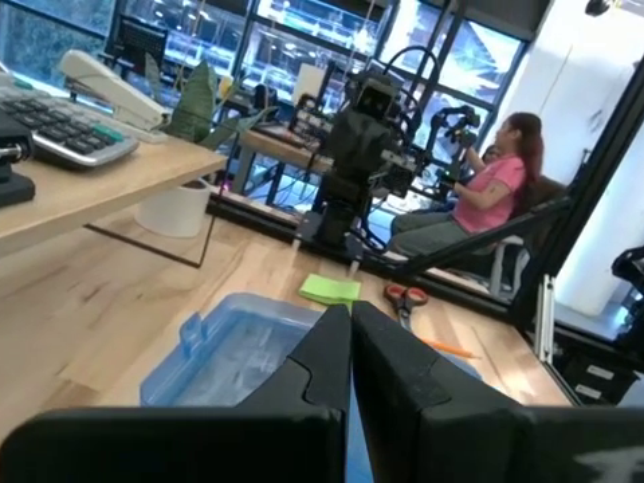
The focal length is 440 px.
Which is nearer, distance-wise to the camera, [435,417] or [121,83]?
[435,417]

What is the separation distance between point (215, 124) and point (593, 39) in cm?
424.2

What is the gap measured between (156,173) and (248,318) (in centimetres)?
19.8

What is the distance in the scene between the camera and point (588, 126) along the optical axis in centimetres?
384.3

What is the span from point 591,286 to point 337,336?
4472 millimetres

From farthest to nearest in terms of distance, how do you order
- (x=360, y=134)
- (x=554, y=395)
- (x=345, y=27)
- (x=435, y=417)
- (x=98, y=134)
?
(x=345, y=27) > (x=554, y=395) > (x=360, y=134) > (x=98, y=134) > (x=435, y=417)

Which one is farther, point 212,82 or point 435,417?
point 212,82

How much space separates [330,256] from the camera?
2.480 feet

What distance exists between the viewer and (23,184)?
0.208 metres

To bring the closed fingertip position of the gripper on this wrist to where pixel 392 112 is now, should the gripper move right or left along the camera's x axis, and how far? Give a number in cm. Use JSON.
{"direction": "right", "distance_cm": 8.8}

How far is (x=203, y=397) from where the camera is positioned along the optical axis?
340 millimetres

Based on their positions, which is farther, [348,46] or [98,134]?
[348,46]

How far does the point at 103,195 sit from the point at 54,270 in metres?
0.224

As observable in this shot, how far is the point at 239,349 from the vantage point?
1.369 feet

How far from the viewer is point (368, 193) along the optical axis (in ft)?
2.344

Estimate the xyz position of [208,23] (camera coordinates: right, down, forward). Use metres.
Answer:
(-0.941, -1.808, 3.577)

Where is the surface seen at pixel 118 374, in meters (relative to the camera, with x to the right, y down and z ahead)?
(-0.158, 0.104, 0.330)

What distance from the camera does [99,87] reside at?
42.5 cm

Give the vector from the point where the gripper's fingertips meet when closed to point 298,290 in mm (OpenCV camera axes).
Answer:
(-39, 47, 483)

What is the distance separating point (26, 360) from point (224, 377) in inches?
5.93

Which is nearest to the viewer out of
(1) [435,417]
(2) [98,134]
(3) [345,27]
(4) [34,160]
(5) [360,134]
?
(1) [435,417]

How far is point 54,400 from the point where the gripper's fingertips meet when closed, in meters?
0.274

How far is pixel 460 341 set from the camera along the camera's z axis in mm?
629

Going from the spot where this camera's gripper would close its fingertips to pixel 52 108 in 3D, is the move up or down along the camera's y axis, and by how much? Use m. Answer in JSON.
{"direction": "up", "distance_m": 0.121}

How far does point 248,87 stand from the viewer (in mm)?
3735

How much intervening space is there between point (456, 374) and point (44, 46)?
4.536m

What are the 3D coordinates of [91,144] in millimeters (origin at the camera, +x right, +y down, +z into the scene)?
(-158, -67, 293)
